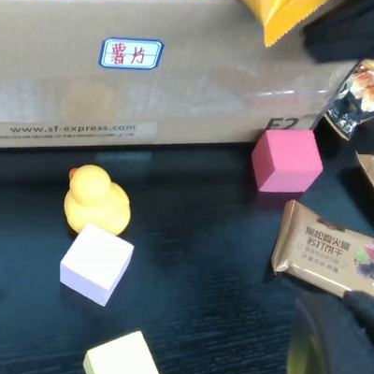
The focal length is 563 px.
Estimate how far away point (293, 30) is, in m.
0.361
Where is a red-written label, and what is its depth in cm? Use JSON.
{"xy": [132, 52], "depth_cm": 36.4}
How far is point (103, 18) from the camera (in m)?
0.337
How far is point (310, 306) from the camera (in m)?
0.104
